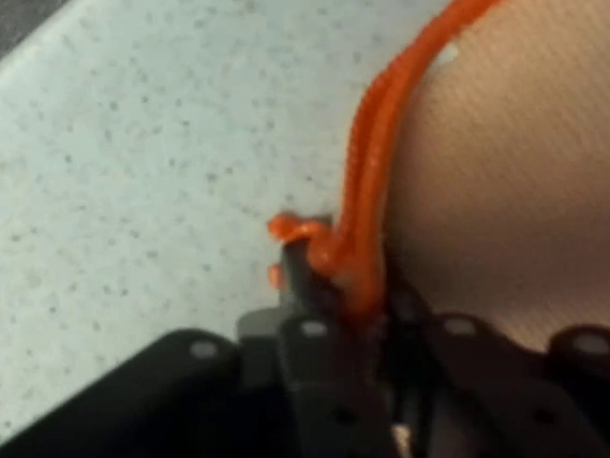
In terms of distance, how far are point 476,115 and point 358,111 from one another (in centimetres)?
2.2

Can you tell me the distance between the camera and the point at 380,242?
0.162 metres

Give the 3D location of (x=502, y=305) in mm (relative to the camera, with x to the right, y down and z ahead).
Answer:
(41, 16, 175)

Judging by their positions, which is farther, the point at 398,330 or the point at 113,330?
the point at 113,330

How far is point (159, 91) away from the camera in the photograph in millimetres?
163

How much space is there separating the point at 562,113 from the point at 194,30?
2.85 inches

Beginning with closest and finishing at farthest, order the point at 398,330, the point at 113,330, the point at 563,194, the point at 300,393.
the point at 300,393
the point at 398,330
the point at 563,194
the point at 113,330

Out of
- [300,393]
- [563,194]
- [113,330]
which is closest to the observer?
[300,393]

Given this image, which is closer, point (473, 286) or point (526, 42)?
point (526, 42)

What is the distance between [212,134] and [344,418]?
0.083 metres

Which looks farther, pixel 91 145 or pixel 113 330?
pixel 113 330

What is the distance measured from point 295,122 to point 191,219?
33 mm

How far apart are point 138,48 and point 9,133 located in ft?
0.122

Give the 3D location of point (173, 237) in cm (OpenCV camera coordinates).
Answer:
(-3.0, 0.2, 17.8)

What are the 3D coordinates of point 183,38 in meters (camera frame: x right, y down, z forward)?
(-0.025, -0.039, 0.158)

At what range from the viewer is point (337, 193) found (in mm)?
171

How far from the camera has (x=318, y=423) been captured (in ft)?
0.324

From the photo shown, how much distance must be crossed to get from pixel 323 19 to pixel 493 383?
0.079 m

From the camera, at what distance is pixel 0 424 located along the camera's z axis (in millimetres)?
205

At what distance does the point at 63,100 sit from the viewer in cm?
16.5

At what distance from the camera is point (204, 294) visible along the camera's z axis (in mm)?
185

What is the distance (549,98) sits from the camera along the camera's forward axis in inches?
6.13

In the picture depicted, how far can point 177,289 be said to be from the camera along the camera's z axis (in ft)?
0.605
